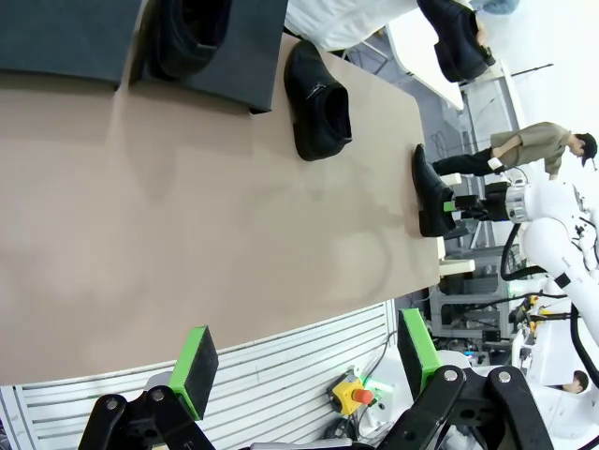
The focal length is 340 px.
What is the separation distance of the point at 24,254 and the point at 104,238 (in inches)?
4.36

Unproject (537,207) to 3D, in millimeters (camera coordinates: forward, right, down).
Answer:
(617, 515, -50)

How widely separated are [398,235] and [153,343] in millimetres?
634

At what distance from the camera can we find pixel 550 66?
9.834 feet

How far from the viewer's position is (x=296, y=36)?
0.710 m

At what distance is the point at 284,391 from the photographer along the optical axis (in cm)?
72.0

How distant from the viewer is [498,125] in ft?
12.312

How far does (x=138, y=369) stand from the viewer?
0.514m

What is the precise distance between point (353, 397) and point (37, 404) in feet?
2.283

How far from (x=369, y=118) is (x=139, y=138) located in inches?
22.59

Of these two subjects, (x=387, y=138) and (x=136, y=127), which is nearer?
(x=136, y=127)

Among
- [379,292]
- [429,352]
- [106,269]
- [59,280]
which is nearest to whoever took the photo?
[429,352]

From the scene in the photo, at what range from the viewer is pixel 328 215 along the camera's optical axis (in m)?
0.671

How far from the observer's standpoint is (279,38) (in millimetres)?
501

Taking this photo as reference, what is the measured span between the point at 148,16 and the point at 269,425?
83.0cm

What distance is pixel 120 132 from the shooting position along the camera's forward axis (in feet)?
1.338

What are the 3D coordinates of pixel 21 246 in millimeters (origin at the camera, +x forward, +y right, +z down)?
(306, -336, 18)

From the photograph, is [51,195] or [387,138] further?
[387,138]

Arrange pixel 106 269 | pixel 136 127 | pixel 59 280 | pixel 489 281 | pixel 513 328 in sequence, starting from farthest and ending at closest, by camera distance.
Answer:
pixel 489 281
pixel 513 328
pixel 136 127
pixel 106 269
pixel 59 280

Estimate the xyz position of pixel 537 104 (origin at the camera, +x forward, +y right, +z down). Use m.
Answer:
(3.243, 2.883, -1.541)

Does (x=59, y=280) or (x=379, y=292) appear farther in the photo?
(x=379, y=292)

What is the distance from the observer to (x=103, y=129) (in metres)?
0.390

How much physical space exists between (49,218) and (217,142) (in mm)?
282
